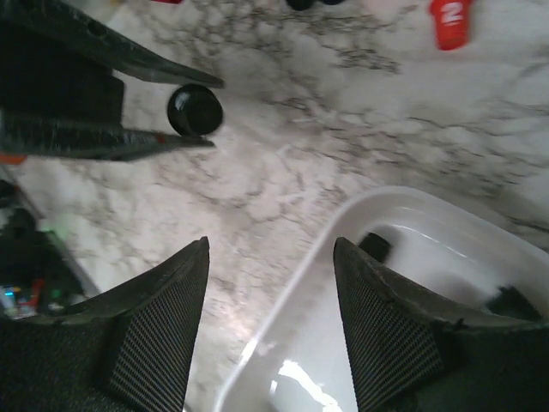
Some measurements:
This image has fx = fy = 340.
Q1. Please compute the straight-line distance between pixel (472, 196) and pixel (29, 47). [inches] Round it. Digits only.
A1. 12

Q2. What distance separates pixel (313, 109) from the camera (inches)? Round it. Digits only.
A2. 13

Q3. How far apart, point to point, are pixel (14, 225) and pixel (448, 164) (inches)? Round it. Digits only.
A3. 22

